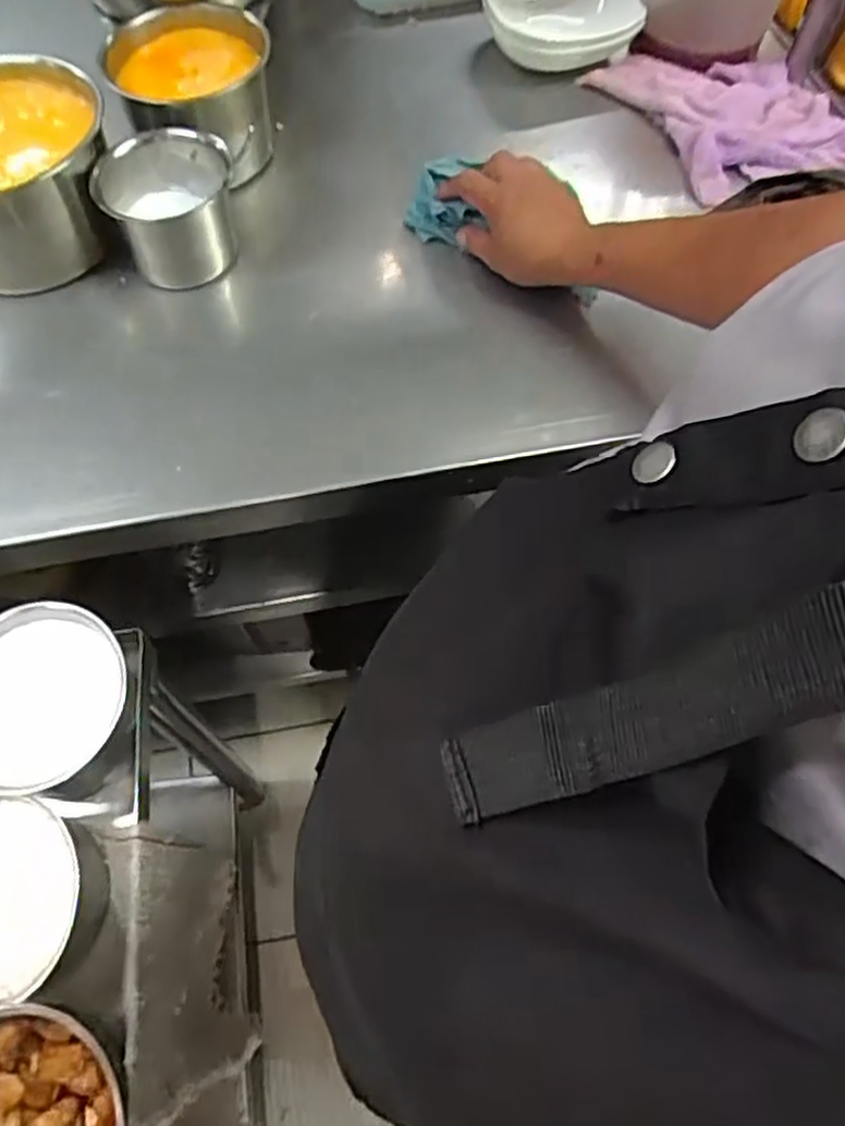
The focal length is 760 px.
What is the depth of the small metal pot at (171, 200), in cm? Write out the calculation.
Endpoints: (164, 129), (164, 290)
True size: about 14.4 cm
Apparent size = 290 - 129 = 161 px
Depth = focal length * true size / apparent size = 760 * 14.4 / 161 = 68.0 cm
